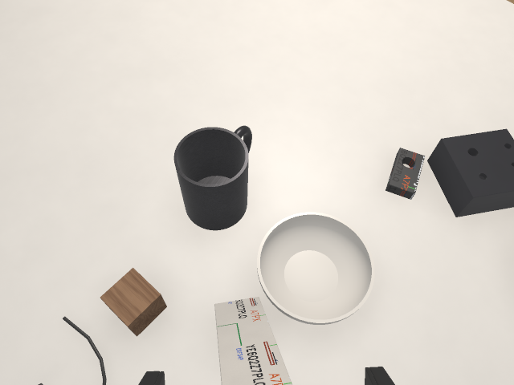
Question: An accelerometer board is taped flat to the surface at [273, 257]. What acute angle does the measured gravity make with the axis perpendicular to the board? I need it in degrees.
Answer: 36°.

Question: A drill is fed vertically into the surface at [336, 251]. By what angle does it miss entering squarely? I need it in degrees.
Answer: 29°.

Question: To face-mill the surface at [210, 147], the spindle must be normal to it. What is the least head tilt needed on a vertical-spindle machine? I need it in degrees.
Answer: 90°.

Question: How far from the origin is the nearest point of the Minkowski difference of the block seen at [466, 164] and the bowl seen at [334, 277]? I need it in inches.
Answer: 5 inches.

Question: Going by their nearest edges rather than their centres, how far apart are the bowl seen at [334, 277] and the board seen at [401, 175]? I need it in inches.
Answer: 4 inches.

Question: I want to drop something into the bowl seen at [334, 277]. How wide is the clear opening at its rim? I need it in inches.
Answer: 4 inches.

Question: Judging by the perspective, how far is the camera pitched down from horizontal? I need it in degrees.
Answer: 58°.

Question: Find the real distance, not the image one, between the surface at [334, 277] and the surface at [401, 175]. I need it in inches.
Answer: 6 inches.

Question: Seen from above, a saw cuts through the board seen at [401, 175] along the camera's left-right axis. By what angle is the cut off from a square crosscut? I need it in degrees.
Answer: 20°.

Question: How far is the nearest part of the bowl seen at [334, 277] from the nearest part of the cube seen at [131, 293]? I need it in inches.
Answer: 4 inches.

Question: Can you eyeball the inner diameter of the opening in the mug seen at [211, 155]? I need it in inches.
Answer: 3 inches.

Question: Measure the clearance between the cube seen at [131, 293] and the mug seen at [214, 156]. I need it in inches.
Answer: 3 inches.

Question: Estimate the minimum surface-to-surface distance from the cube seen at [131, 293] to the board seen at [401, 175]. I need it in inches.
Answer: 11 inches.

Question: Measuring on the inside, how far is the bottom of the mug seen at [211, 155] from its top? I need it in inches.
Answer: 3 inches.

